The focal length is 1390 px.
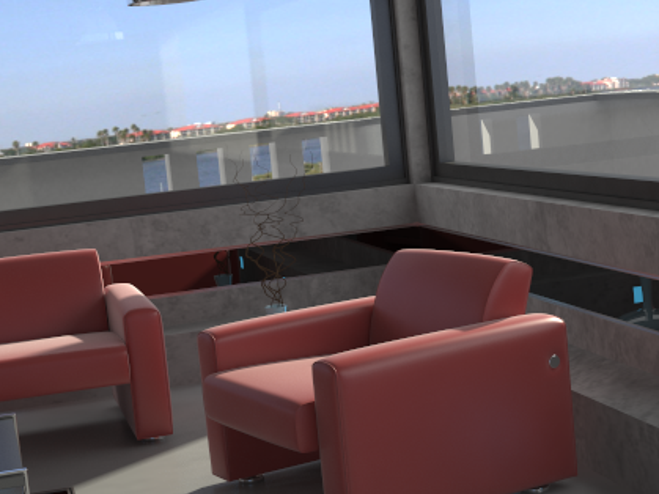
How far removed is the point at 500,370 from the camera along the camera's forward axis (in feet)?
16.9

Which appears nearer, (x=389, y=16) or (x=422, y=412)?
(x=422, y=412)

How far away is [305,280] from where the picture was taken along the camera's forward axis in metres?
8.43

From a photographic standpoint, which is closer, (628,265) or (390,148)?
(628,265)

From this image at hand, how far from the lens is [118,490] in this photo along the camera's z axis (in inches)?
233

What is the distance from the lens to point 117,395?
732 centimetres

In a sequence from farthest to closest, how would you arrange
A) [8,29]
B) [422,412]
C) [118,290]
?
1. [8,29]
2. [118,290]
3. [422,412]

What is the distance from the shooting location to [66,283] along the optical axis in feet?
23.7

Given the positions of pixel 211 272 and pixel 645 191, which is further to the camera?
pixel 211 272

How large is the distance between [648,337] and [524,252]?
1.27m

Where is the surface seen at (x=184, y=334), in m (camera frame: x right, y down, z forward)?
(-0.83, 0.50, 7.94)

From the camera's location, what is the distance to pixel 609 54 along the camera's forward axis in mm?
6261

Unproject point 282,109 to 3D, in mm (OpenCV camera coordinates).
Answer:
(-288, -834, 8454)

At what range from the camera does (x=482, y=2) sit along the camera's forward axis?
7634 millimetres

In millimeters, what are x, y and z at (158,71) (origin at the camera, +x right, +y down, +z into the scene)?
(-1017, -1039, 8240)

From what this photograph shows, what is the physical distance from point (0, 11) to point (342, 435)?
4.19 meters

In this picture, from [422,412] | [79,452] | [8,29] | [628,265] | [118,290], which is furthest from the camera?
[8,29]

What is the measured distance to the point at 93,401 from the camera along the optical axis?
25.4 feet

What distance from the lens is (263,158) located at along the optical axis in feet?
27.7

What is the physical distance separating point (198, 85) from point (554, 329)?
12.0ft

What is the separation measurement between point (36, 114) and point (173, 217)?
100 cm

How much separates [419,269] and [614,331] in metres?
0.97

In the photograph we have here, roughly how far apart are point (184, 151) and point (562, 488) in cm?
374
